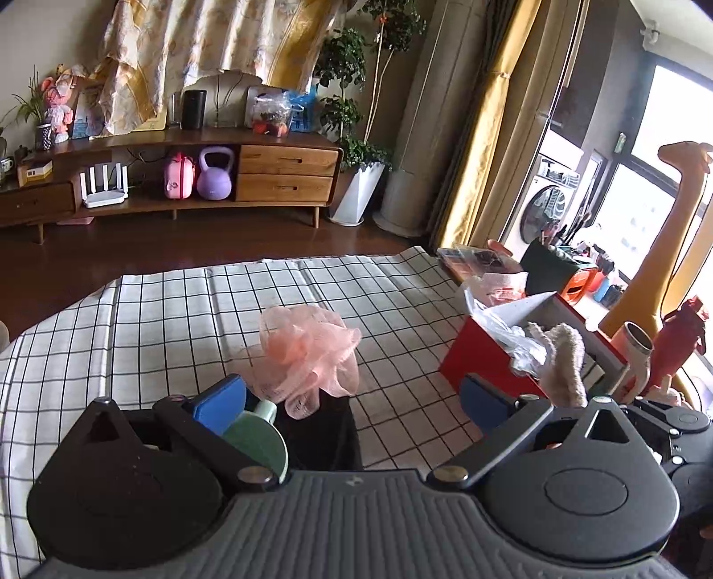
Of the two, the spot at pixel column 132, row 210 and the spot @ column 637, row 343, which one is farther back?
the spot at pixel column 132, row 210
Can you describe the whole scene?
A gripper is held over a table with a white checked covering, where a green cup, a sheer pink bundle and an open red box of items can be seen. Behind the table, a wooden cabinet holds various things, including a purple kettlebell and a white router, with a tall potted plant beside it. Curtains hang at the back, and bright windows and a front-loading washing machine are visible on the right.
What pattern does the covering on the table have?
It has a grid of thin dark lines on a white background.
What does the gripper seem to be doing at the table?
It seems to be handling or reaching for a pale green cup between its jaws.
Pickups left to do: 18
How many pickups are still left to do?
18 pickups
